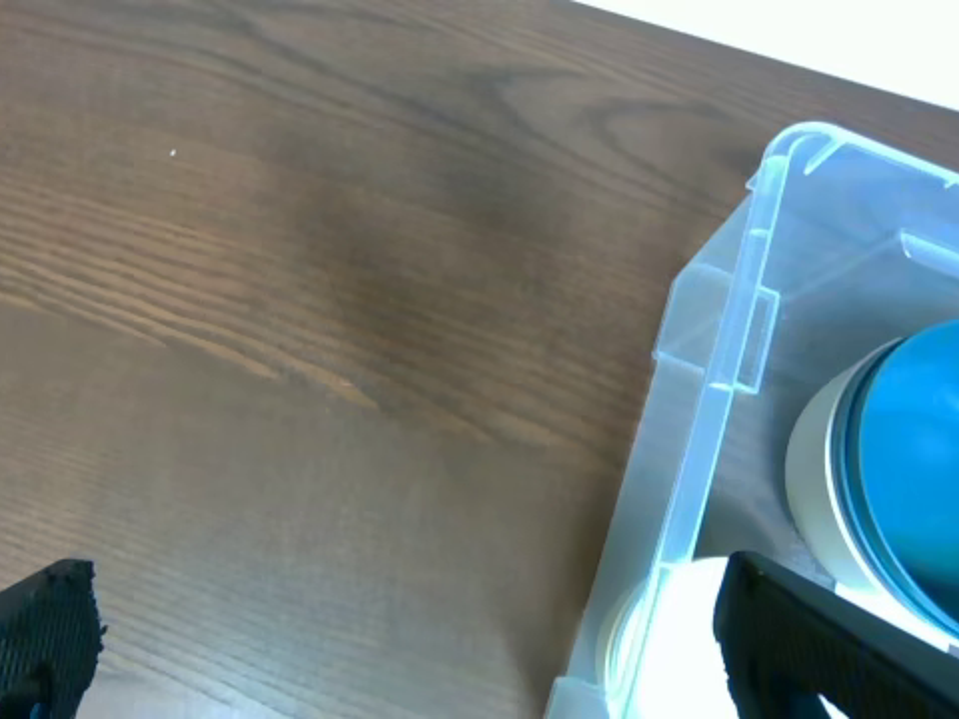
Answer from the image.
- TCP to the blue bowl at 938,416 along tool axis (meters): 0.26
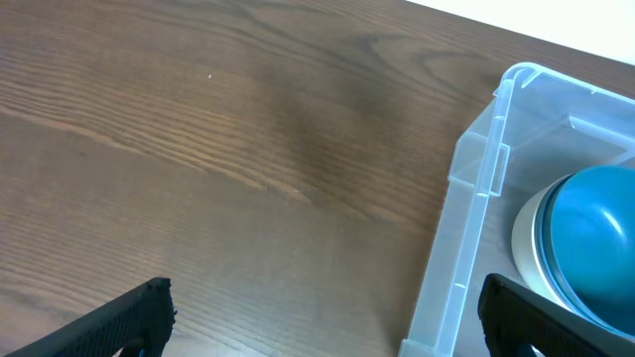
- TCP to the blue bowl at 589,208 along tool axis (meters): 0.25
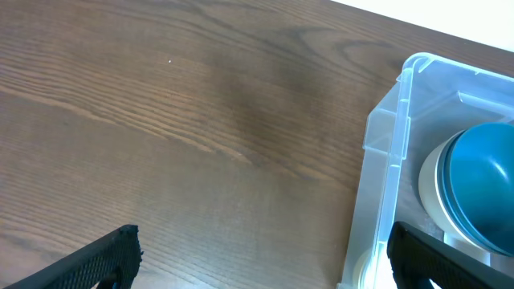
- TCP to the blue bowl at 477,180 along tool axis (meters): 0.25
